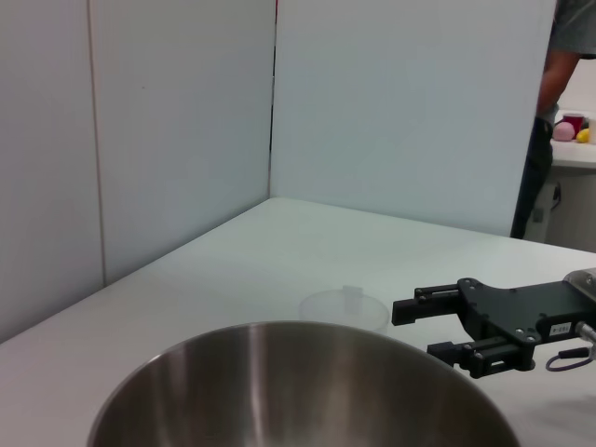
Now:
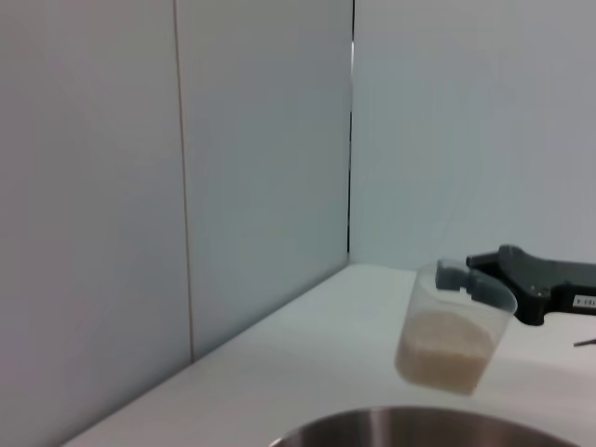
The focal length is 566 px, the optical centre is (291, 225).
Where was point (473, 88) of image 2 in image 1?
[391, 30]
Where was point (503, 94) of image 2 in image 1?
[418, 37]
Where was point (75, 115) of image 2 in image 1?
out of view
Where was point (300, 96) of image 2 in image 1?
[220, 26]
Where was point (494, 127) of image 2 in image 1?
[409, 69]
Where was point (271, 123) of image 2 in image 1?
[188, 53]
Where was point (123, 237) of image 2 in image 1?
[27, 162]
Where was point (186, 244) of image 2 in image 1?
[96, 172]
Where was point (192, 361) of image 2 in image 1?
[103, 285]
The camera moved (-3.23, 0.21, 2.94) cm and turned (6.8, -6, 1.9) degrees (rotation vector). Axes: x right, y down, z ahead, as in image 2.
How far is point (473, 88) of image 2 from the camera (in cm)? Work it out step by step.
Same point in image 1: (391, 30)
Lens distortion: small
Without the rotation = (391, 30) rotated by (-6.8, 6, -1.9) degrees = (444, 95)
Parallax in x = 444 − 473 = -29 px
Pixels from centre = 444 − 291 = 153 px
Depth = (focal length × move right − pixels from centre × move ahead) ÷ parallax = (566 × (-3.23) − 153 × 2.94) ÷ (-29) = (-1828.18 − 449.82) ÷ (-29) = -2278 ÷ (-29) = 78.6 cm
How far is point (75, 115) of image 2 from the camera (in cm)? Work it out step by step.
Same point in image 1: out of view, so can't triangulate
Depth ≈ 45.5 cm
